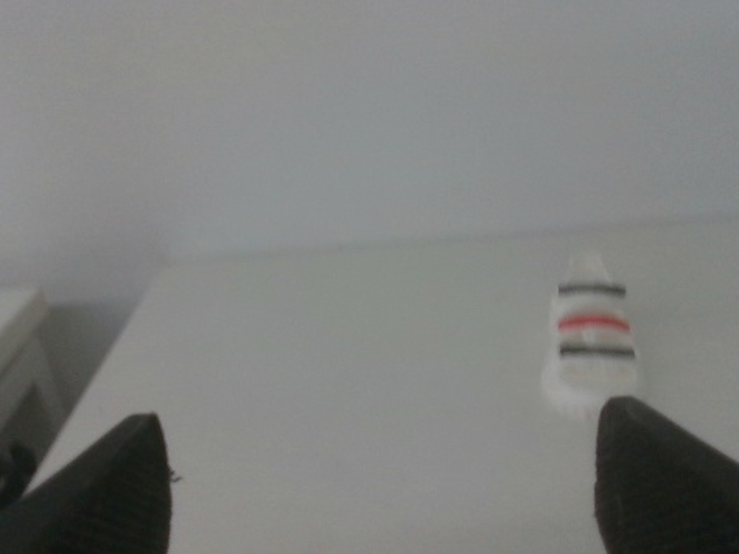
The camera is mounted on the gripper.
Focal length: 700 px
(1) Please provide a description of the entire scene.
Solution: A plain, pale surface extends towards a light grey wall, and the image is dim and somewhat blurred. A white object with two black stripes and a red stripe between them rests on the right side of the surface. Two dark, ribbed gripper fingers enter from the lower corners, and part of a white structure is visible at the left edge.
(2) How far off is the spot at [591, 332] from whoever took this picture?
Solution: 40.6 centimeters
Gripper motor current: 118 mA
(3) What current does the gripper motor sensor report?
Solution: The sensor reports a gripper motor current of 118 mA.
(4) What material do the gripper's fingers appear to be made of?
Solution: The fingers appear to be made of a ribbed rubber or a similar flexible plastic.
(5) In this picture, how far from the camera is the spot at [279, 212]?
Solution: 64.4 centimeters
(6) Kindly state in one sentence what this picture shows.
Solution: The picture shows a white object with black and red stripes lying on a pale surface, viewed between two dark gripper fingers.
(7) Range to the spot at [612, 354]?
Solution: 39.8 centimeters
